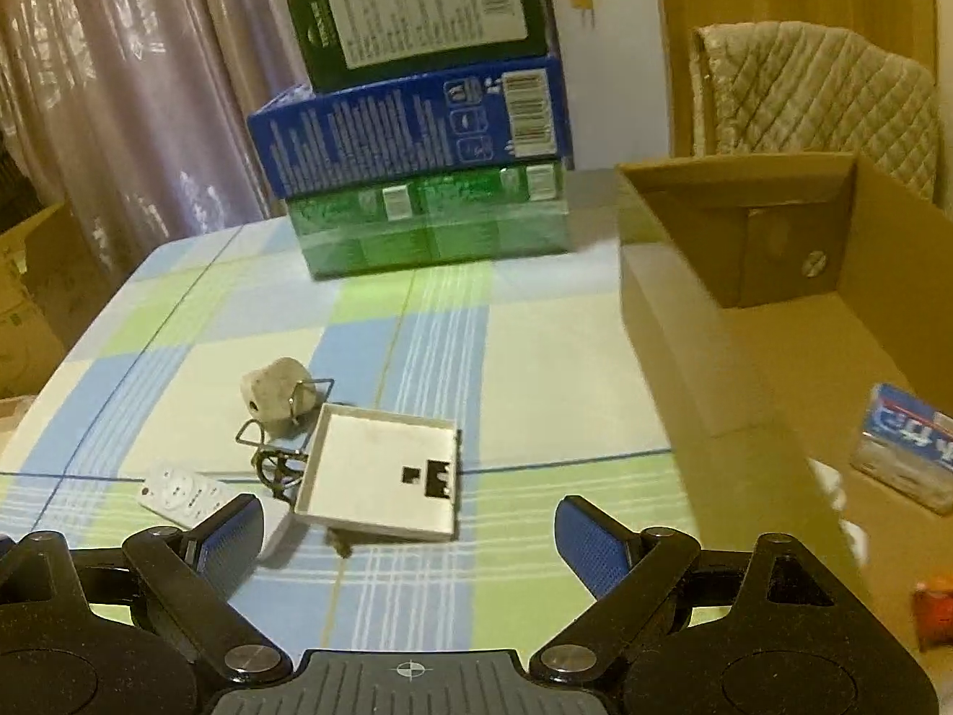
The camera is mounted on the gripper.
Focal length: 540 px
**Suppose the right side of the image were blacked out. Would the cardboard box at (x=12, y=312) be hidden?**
No.

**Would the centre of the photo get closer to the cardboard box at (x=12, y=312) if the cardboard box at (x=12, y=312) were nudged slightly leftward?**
No.

